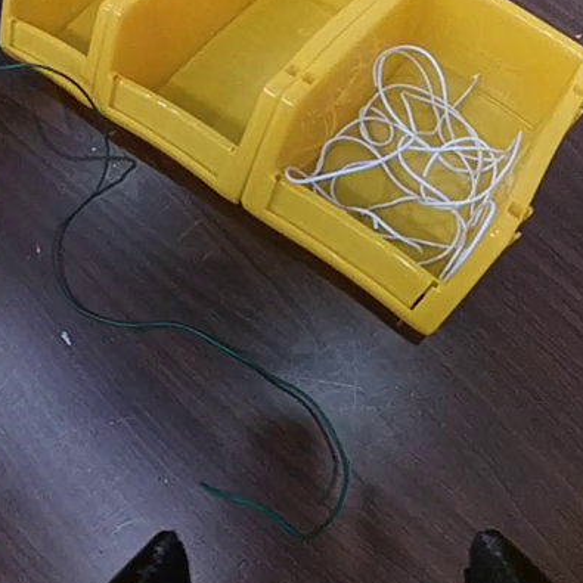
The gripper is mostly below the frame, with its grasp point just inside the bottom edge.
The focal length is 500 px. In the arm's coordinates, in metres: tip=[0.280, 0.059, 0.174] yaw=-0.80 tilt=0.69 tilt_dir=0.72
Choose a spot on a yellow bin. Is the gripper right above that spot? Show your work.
Yellow bin: pixel (537, 76)
Spot straight below the gripper: (314, 484)
Gap right in the picture ~ 0.134 m
Gap up in the picture ~ 0.221 m
Picture right, in the arm's axes = (cos(yaw), sin(yaw)) = (cos(-0.80), sin(-0.80)) = (0.697, -0.717)
Picture up, in the arm's axes = (-sin(yaw), cos(yaw)) = (0.717, 0.697)
Move = gap right * picture right + gap up * picture up = 0.134 * (0.697, -0.717) + 0.221 * (0.717, 0.697) = (0.252, 0.058) m
New position = tip + move = (0.280, 0.059) + (0.252, 0.058) = (0.532, 0.117) m
Distance to move = sqrt(0.252**2 + 0.058**2) = 0.259 m
Lined up (within 0.02 m)? 0.259 >= 0.02, so no
